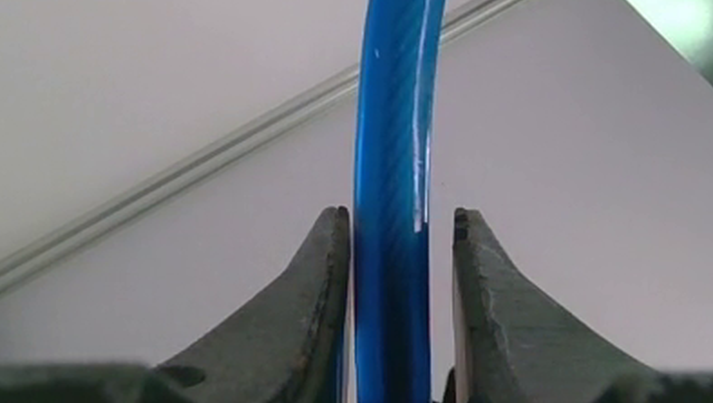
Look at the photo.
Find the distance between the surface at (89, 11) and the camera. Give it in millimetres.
~737 millimetres
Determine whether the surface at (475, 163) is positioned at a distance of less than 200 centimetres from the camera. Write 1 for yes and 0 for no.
1
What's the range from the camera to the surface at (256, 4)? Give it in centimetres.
~84.1 centimetres
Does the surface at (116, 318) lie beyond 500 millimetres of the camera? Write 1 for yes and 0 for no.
1
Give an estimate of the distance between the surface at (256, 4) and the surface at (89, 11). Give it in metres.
~0.179 metres
